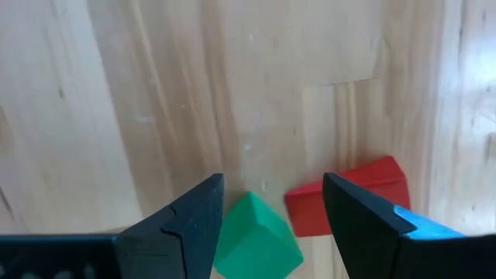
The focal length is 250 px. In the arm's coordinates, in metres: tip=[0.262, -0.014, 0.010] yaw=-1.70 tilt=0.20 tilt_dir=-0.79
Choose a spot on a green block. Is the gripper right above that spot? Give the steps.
Green block: pixel (256, 237)
Where the gripper would land: (266, 164)
Error right in the image ≈ -0.009 m
Error up in the image ≈ -0.024 m
Image right, in the arm's axes = (cos(yaw), sin(yaw)) = (cos(-1.70), sin(-1.70)) = (-0.129, -0.992)
Image up, in the arm's axes = (-sin(yaw), cos(yaw)) = (0.992, -0.129)
Move = error right × image right + error up × image up = -0.009 × (-0.129, -0.992) + (-0.024) × (0.992, -0.129) = (-0.023, 0.012) m
Target = tip + move = (0.262, -0.014) + (-0.023, 0.012) = (0.239, -0.002) m
Distance to move = √((-0.023)² + 0.012²) = 0.026 m
Lined up (within 0.02 m)? 0.026 ≥ 0.02, so no
